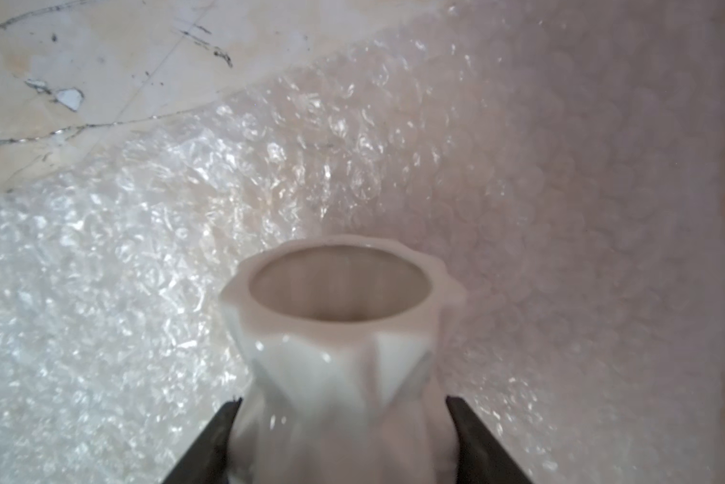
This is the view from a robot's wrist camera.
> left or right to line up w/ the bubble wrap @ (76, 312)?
Left.
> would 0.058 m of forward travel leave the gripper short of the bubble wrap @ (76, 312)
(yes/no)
No.
